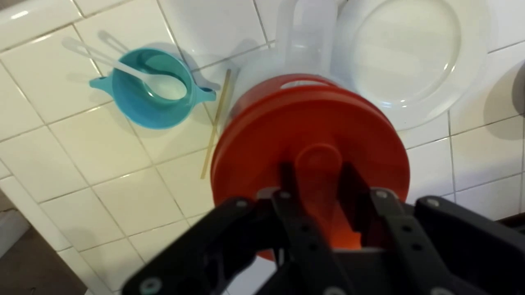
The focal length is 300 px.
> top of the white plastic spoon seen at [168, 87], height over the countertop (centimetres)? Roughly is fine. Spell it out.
Four centimetres.
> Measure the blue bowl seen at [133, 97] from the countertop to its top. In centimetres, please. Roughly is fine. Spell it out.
Six centimetres.
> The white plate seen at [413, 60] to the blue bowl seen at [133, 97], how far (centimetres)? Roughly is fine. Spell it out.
Thirty-seven centimetres.
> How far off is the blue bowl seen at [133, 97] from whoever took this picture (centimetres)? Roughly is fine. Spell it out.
Thirty-eight centimetres.
